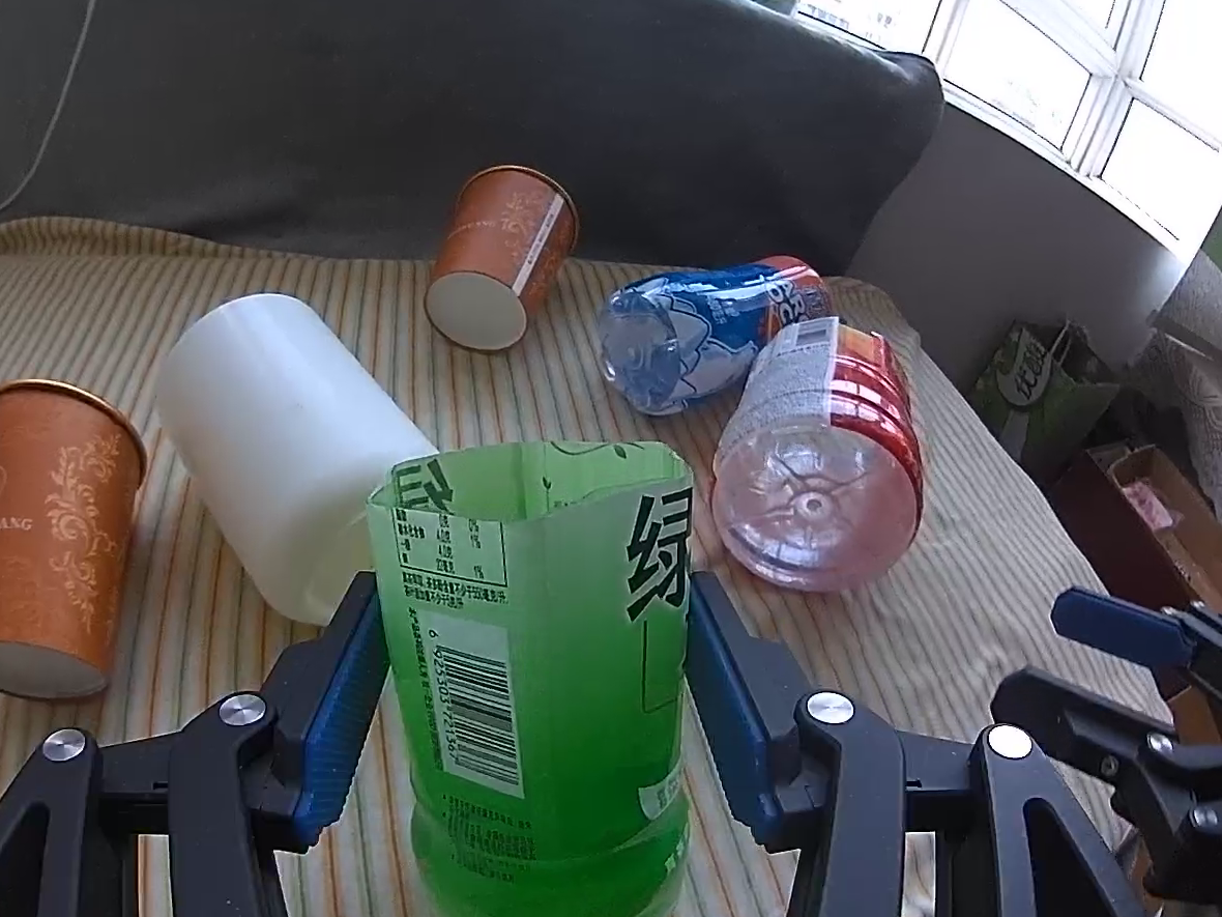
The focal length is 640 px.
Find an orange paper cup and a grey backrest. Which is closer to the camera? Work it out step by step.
Orange paper cup: pixel (503, 256), depth ≈ 28.8 cm
Grey backrest: pixel (395, 84), depth ≈ 34.4 cm
Depths: 28.8 < 34.4
Closer: orange paper cup
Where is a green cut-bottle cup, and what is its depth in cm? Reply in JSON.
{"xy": [537, 696], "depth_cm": 9.3}
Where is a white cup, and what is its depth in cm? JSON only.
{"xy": [285, 447], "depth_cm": 16.3}
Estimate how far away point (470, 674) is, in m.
0.096
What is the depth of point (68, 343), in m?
0.263
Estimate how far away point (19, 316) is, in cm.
26.7
